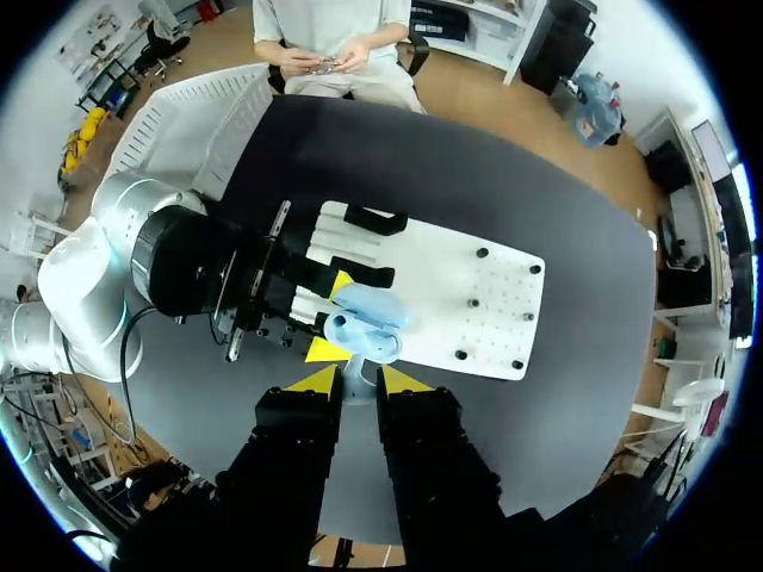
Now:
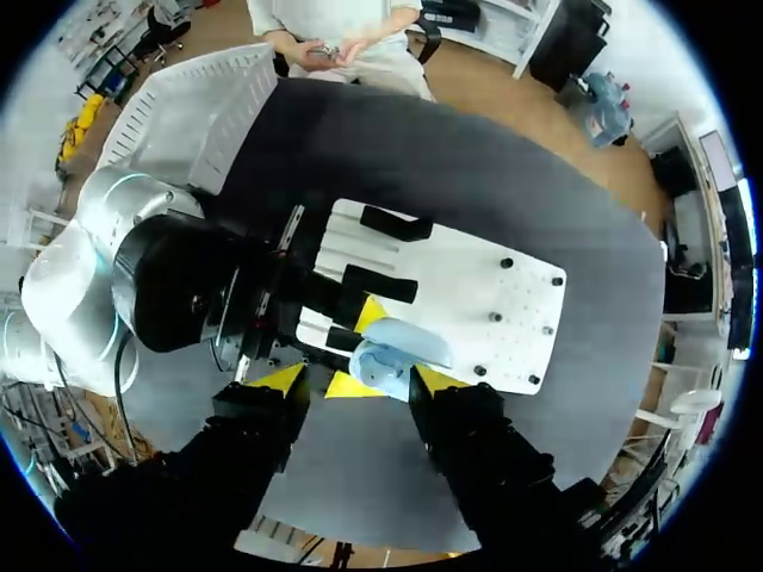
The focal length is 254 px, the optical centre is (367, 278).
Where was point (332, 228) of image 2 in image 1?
[320, 226]
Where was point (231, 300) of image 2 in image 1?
[229, 277]
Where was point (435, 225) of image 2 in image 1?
[410, 220]
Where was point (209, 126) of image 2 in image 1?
[211, 139]
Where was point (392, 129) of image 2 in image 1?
[375, 137]
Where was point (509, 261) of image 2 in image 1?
[485, 251]
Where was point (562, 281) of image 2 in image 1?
[540, 269]
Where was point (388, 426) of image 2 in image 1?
[375, 409]
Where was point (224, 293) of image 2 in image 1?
[224, 272]
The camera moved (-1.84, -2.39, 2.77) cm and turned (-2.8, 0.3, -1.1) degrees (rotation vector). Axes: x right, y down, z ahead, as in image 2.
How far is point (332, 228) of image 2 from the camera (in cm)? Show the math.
In image 1: (320, 226)
Lens distortion: small
Without the rotation = (320, 226) rotated by (2.8, -0.3, 1.1) degrees = (319, 212)
Shift in y = 212 - 228 = -16 px
Pixels from centre = 212 - 278 = -66 px
Depth = (focal length * move down - pixels from centre * move ahead) / shift = (254 * (-2.39) - (-66) * 2.77) / (-16) = (-607.06 - (-182.82)) / (-16) = -424.24 / (-16) = 26.5 cm
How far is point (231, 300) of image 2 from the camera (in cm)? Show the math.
In image 1: (229, 277)
Lens distortion: too large to triangulate
Depth by eye: about 13.8 cm
